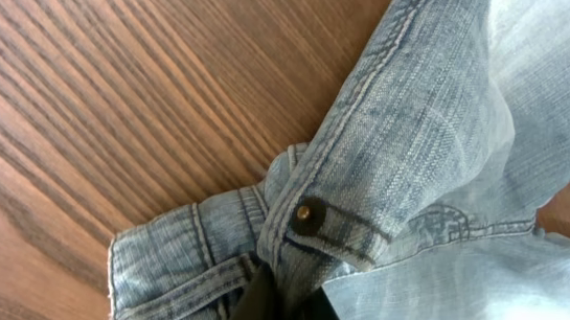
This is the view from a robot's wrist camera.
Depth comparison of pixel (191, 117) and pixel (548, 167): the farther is pixel (548, 167).
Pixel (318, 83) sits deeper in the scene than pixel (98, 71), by 3.7 cm.
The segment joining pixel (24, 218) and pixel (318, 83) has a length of 16.4 cm.
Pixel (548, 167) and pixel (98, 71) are 33.1 cm apart.
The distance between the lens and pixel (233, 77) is 17.8 cm.
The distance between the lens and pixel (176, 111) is 17.3 cm.
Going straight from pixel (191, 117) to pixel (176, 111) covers 0.8 cm.
